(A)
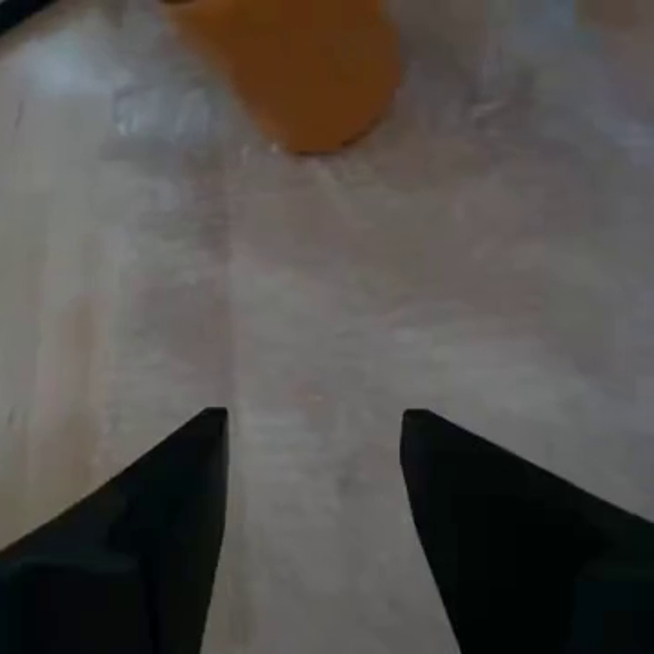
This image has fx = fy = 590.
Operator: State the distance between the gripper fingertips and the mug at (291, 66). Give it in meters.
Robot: 0.177 m
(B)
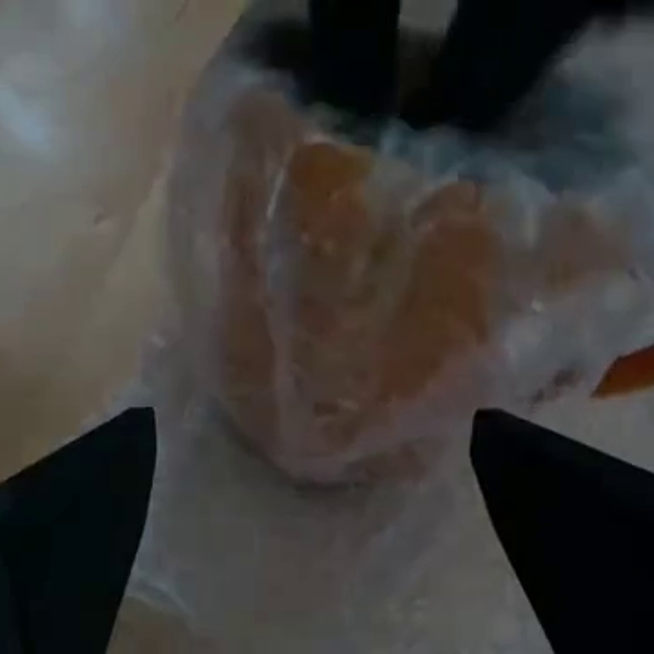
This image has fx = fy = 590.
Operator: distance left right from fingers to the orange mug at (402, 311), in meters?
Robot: 0.019 m to the right
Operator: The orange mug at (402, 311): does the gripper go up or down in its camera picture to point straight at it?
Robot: Up
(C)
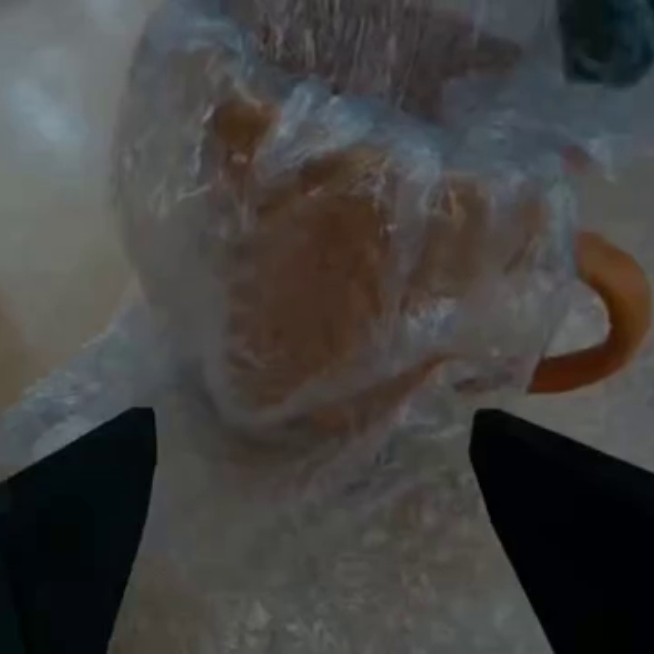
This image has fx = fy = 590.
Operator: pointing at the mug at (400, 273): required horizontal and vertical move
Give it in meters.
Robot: 0.018 m to the right and 0.026 m up
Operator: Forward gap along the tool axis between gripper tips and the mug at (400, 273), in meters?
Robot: 0.017 m
